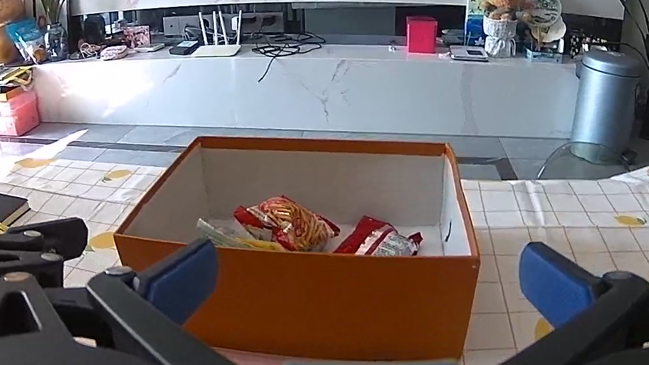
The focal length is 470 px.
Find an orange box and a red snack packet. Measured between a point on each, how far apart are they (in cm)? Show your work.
Orange box: at (284, 303), depth ≈ 34.6 cm
Red snack packet: at (375, 238), depth ≈ 49.4 cm
Difference in the image plane ≈ 7.5 cm
Depth difference = 49.4 - 34.6 = 14.8 cm
Straight-line distance = sqrt(difference in the image plane^2 + depth difference^2) = sqrt(7.5^2 + 14.8^2) = 16.6 cm
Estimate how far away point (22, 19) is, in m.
1.88
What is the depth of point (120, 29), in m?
2.03
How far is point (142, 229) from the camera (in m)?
0.39
